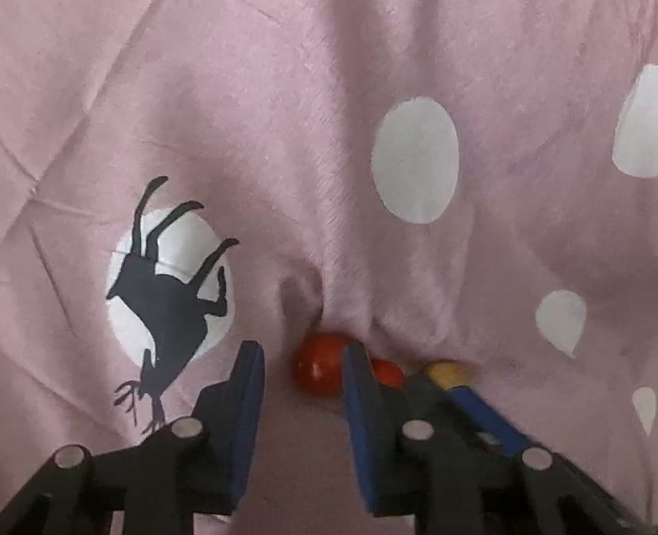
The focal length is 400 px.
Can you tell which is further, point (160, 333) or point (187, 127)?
point (187, 127)

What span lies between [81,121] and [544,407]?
13.38 inches

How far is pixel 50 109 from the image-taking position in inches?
6.13

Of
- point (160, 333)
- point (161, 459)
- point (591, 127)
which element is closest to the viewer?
point (161, 459)

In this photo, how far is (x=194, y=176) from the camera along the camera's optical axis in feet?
0.548

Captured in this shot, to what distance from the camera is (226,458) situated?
0.074 metres

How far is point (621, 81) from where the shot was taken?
16.2 centimetres

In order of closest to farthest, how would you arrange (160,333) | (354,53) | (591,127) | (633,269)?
1. (160,333)
2. (354,53)
3. (591,127)
4. (633,269)

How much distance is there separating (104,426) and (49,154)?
13.6 centimetres

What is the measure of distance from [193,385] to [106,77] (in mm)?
159

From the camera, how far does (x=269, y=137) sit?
0.176 m

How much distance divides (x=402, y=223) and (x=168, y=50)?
0.504 feet

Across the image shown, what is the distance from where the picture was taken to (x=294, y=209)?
0.596ft

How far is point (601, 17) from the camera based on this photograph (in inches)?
5.70

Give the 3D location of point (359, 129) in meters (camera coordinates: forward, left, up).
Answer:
(0.177, -0.015, 0.065)

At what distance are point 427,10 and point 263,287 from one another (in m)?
0.165

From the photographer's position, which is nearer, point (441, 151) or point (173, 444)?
point (173, 444)

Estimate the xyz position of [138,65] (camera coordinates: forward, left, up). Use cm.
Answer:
(16.5, 9.6, 10.3)

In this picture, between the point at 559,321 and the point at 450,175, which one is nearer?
the point at 450,175

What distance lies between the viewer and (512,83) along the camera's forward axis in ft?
0.620

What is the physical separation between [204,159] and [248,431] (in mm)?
129

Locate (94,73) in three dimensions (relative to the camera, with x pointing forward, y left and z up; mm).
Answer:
(161, 122, 102)

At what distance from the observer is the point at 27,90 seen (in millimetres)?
148
